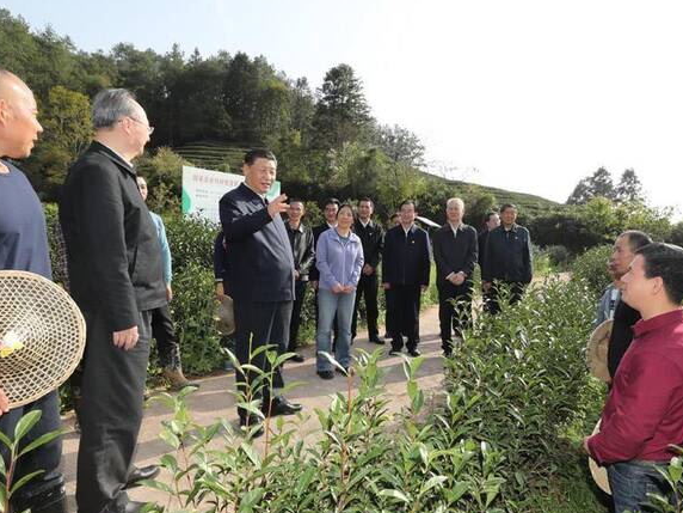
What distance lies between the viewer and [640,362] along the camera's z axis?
217cm

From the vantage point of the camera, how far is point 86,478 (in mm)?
2449

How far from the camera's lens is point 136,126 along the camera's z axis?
2.68 m

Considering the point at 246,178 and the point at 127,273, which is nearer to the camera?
the point at 127,273

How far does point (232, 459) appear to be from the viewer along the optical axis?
149cm

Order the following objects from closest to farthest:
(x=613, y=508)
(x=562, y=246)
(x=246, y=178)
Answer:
(x=613, y=508)
(x=246, y=178)
(x=562, y=246)

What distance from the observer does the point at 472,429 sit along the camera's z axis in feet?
8.20

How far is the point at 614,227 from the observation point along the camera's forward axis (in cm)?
2850

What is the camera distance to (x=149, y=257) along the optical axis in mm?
2713

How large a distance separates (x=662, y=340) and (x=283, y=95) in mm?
82740

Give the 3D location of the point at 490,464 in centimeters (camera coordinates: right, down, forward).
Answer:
(50, 70, 169)

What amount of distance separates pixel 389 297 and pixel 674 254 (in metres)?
5.00

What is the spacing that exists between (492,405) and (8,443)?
7.28 ft

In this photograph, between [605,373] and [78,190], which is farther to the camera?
[605,373]

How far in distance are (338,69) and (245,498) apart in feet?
253

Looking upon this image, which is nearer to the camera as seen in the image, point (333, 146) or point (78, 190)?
point (78, 190)

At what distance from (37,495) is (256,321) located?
1957 millimetres

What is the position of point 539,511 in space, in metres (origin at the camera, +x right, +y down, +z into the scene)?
(1.19, 1.53, 3.02)

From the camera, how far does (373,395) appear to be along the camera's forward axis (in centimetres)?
166

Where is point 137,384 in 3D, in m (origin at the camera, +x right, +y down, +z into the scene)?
(-1.05, 0.66, 2.59)

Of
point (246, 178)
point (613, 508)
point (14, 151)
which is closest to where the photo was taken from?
point (14, 151)

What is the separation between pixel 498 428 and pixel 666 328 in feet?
3.32

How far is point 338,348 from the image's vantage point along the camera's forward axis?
5974 millimetres
